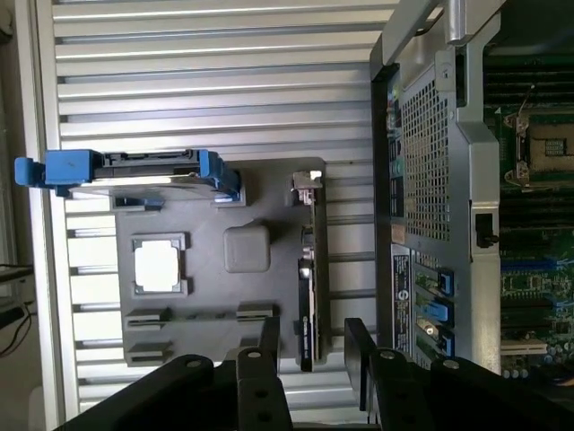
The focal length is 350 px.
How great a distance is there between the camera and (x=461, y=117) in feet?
0.70

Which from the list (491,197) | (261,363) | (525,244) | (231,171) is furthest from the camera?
(525,244)

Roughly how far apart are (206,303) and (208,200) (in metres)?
0.10

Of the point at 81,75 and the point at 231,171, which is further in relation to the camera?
the point at 81,75

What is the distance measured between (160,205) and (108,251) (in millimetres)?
77

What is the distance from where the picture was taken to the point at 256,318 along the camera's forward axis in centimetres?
34.1

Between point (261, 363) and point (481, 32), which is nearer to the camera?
point (261, 363)

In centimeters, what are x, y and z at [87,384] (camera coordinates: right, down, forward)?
(-21.4, 17.8, 37.6)

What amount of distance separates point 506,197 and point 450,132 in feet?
0.58

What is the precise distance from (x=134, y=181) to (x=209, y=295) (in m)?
0.18

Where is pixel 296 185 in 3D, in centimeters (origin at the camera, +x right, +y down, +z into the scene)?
(0.7, -2.4, 24.4)

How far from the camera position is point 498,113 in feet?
1.14

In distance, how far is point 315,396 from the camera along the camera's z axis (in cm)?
37.3

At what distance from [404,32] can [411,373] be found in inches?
9.75

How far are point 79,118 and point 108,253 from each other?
0.14 m

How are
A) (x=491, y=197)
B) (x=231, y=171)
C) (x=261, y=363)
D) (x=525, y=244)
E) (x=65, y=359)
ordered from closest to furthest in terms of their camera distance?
(x=261, y=363) < (x=491, y=197) < (x=231, y=171) < (x=525, y=244) < (x=65, y=359)

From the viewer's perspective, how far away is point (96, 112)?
366mm

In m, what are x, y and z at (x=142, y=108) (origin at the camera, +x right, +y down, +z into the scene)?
(-0.150, -0.116, 0.366)

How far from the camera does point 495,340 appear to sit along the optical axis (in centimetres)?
20.2

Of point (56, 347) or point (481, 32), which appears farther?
point (56, 347)

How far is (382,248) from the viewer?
35.5 cm

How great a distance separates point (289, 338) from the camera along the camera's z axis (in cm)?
34.4

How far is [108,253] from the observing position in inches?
14.57
